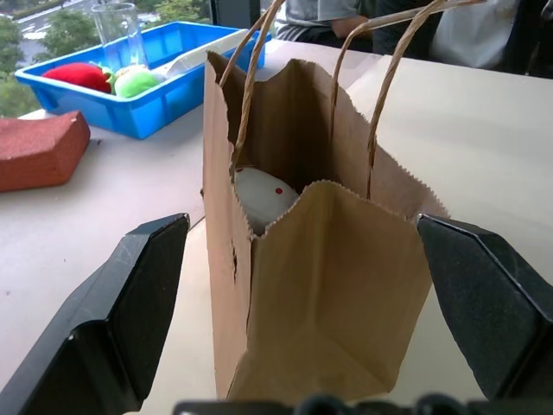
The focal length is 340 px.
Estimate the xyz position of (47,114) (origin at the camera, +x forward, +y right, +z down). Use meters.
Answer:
(0.504, -0.338, -0.143)

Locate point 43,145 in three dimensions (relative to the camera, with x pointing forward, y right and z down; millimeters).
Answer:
(358, -243, -69)

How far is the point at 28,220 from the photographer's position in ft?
1.125

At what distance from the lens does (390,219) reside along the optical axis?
0.112 m

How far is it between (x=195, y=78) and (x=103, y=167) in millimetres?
181

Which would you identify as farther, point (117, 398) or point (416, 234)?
point (416, 234)

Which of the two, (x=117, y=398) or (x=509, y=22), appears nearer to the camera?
(x=117, y=398)

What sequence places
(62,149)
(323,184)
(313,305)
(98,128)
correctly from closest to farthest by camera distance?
(323,184) < (313,305) < (62,149) < (98,128)

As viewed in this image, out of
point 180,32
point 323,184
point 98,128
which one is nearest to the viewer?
point 323,184

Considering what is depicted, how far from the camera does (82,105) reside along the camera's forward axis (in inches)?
17.88

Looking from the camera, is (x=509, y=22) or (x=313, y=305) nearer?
(x=313, y=305)

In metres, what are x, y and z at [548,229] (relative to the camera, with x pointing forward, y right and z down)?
(0.300, 0.243, 0.017)

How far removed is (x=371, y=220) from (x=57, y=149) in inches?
14.43

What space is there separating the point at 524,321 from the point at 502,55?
99.3 centimetres

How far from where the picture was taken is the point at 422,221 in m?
0.103

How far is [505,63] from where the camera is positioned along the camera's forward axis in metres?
0.825

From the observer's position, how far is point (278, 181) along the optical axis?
27.4 centimetres

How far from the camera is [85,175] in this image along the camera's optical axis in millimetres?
397

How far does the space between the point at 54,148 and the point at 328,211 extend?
0.349 m

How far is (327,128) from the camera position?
0.252 metres

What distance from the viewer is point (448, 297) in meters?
0.088

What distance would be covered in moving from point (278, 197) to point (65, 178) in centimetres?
26.2

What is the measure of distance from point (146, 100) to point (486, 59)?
0.830m
